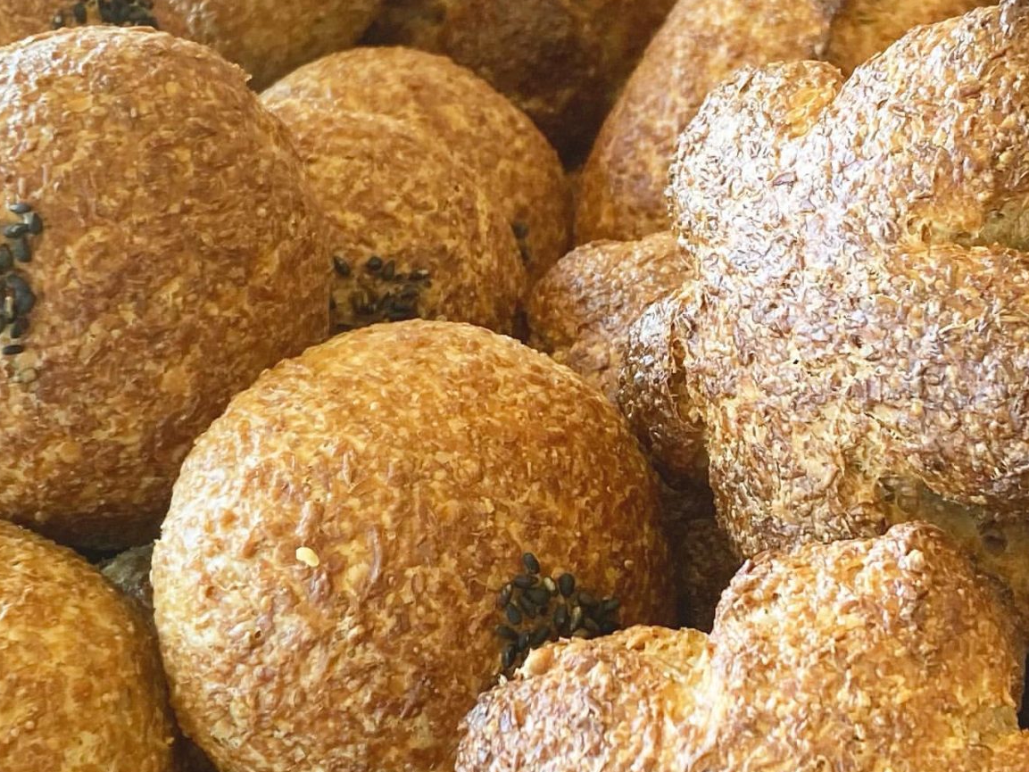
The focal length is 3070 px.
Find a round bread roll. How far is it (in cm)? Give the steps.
Position in the image: (391, 569)
Opposite edges: (227, 770), (560, 364)
Apparent size = sqrt((560 - 227)^2 + (770 - 364)^2) = 525 px
Real size: about 8.2 cm
Depth = focal length * real size / apparent size = 3070 * 8.2 / 525 = 48.0 cm
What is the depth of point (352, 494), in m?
0.475
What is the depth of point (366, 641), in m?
0.474
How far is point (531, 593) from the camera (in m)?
0.481
